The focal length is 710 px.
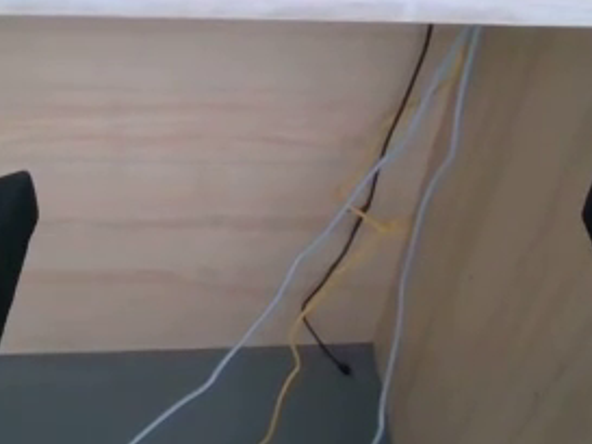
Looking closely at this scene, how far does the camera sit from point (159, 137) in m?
0.892

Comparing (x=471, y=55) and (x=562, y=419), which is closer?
(x=562, y=419)

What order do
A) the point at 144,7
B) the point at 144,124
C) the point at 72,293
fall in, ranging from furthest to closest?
the point at 72,293 → the point at 144,124 → the point at 144,7

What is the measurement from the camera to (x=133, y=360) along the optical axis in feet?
3.925

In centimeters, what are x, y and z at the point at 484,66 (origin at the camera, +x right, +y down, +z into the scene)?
(20.3, -16.7, 78.7)

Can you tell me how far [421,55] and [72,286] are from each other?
1.998 feet

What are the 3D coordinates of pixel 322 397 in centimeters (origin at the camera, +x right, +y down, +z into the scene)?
(4.3, 28.7, 117.7)

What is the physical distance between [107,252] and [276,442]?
396mm

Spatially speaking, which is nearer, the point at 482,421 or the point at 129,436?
the point at 482,421

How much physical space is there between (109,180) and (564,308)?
0.574 m

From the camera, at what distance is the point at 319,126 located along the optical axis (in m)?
0.907

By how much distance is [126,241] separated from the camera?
1019mm

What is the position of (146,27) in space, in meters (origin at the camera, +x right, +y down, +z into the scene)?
(-0.164, -0.213, 0.789)

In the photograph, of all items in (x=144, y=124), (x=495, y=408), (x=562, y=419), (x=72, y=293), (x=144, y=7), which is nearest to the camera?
(x=144, y=7)

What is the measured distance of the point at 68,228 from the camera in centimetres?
98.9

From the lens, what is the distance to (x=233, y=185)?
3.160 ft

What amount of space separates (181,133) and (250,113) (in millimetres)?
90

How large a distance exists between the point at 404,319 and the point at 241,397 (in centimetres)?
30.0

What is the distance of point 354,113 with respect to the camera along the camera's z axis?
899 mm

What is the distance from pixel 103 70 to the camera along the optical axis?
817 mm

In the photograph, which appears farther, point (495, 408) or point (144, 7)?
point (495, 408)

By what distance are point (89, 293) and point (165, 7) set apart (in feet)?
3.027

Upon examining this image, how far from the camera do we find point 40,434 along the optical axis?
1113 mm
